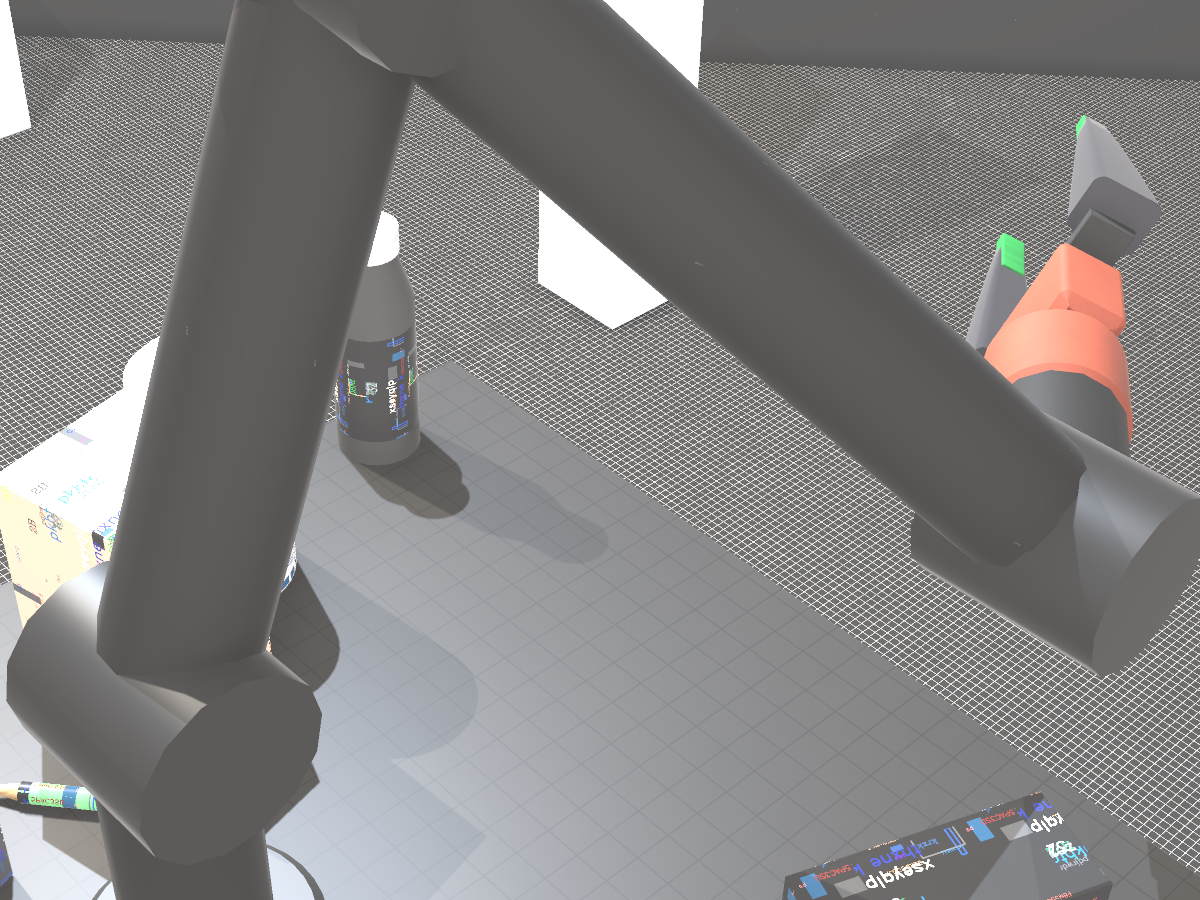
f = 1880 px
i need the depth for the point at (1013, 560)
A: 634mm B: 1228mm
A
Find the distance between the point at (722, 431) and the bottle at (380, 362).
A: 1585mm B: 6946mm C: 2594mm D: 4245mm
A
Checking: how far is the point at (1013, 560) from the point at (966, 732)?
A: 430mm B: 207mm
B
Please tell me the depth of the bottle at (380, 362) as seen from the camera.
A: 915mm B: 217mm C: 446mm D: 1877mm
A
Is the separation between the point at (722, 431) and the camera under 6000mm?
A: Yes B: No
A
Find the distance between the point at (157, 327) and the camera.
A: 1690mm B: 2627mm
B
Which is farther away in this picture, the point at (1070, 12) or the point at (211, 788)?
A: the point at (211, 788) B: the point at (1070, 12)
B
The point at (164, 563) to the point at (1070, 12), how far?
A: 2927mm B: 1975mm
A
